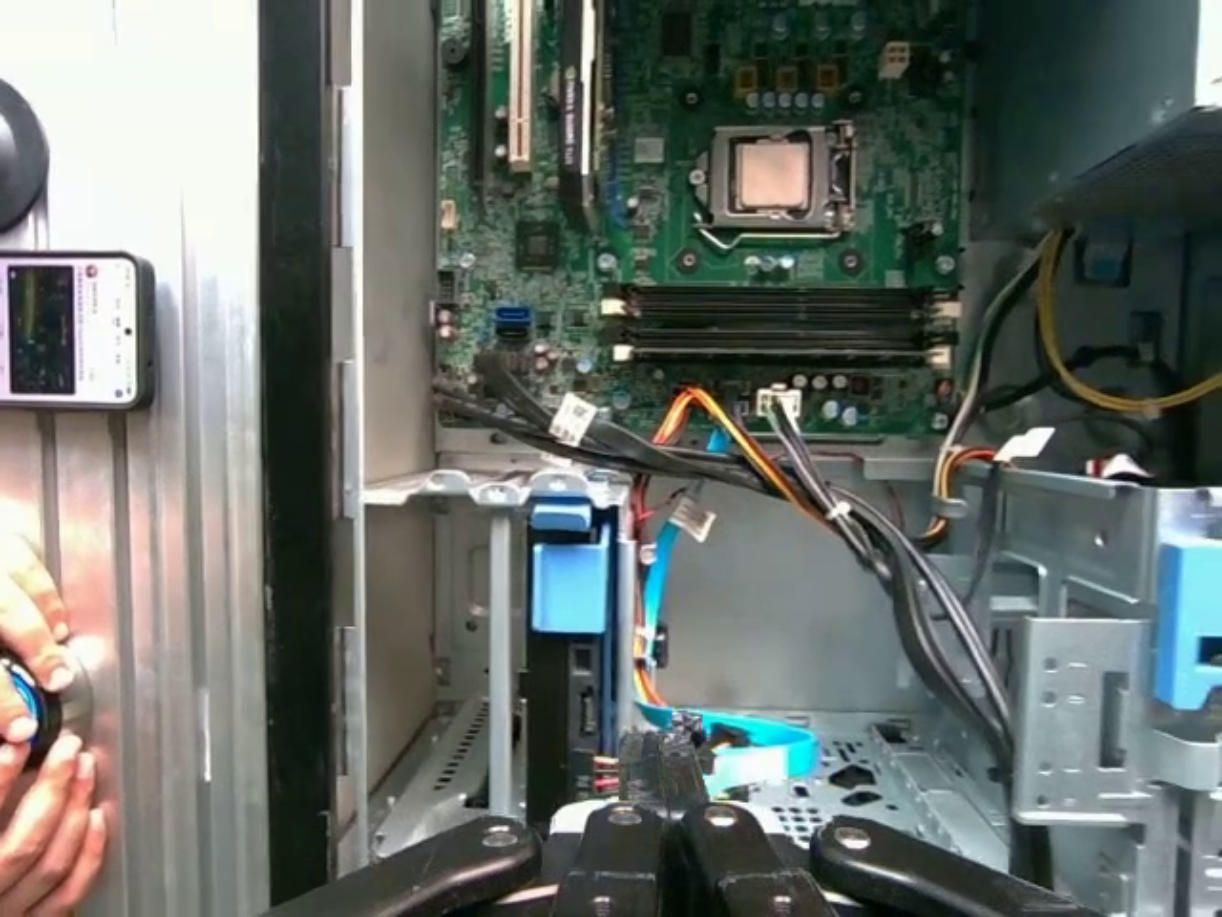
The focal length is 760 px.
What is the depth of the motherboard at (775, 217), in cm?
35.4
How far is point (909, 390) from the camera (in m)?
0.353
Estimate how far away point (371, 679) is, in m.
0.284
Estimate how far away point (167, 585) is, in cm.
39.4
